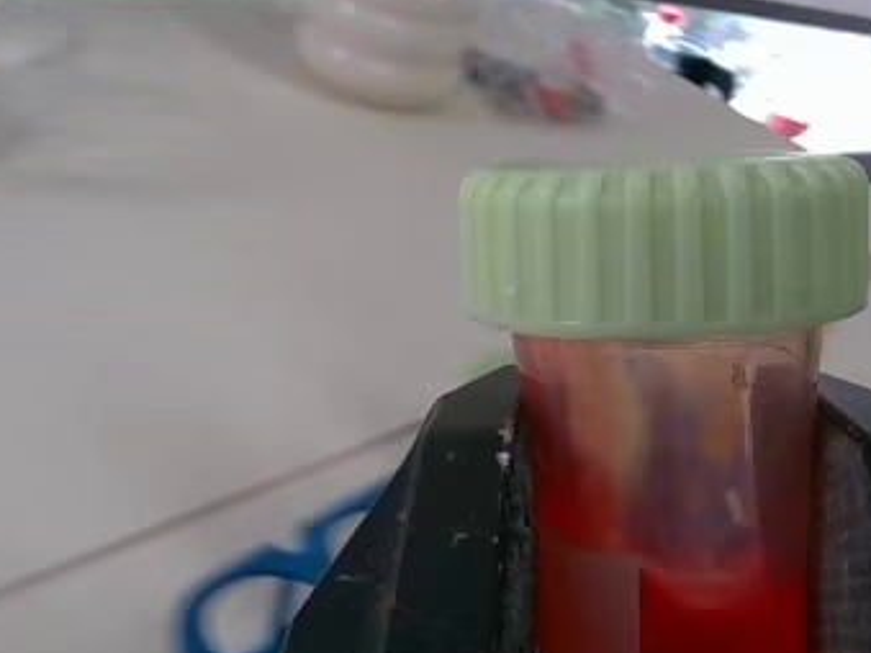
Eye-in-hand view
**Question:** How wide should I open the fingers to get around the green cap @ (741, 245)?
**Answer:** Somewhere near 1.3 centimetres.

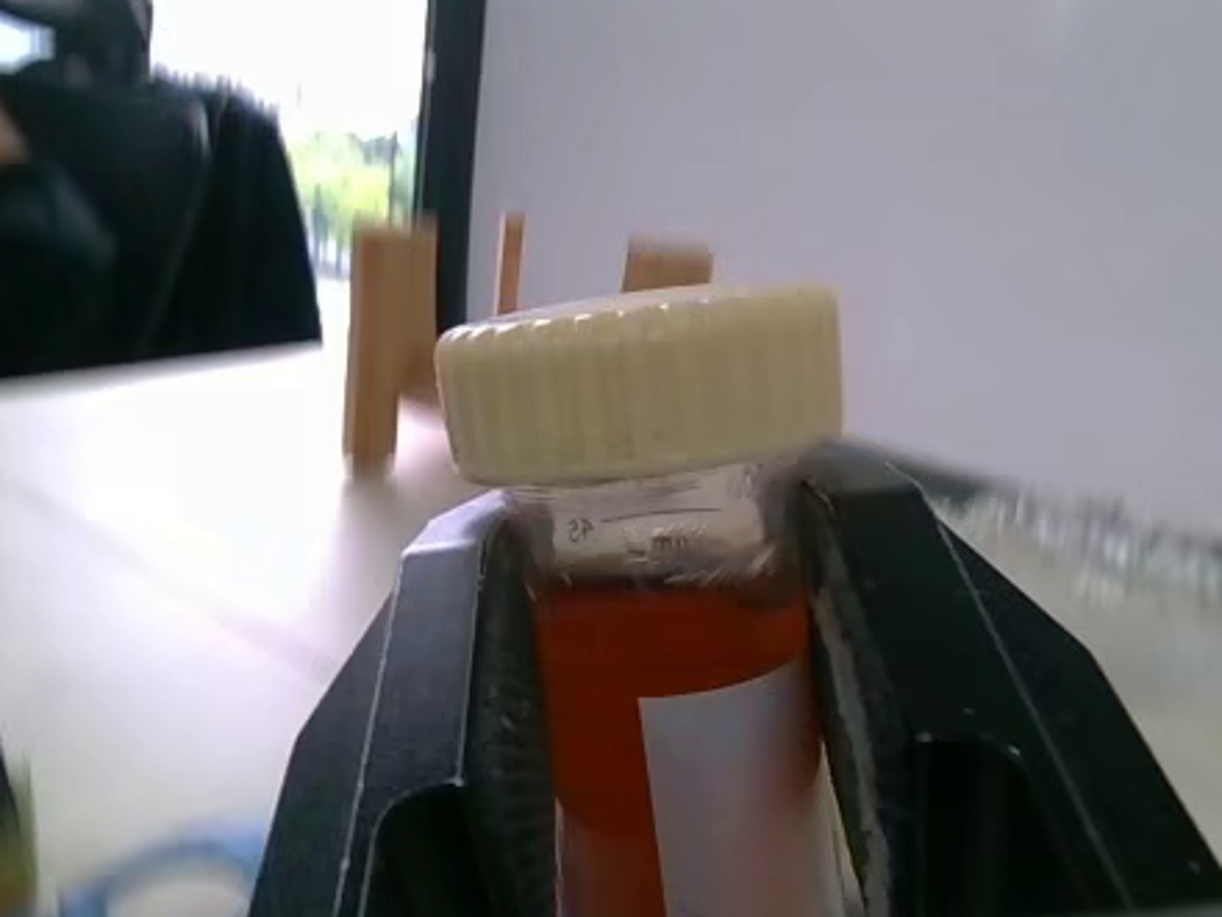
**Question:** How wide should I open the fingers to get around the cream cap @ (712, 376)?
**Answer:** Somewhere near 1.3 centimetres.

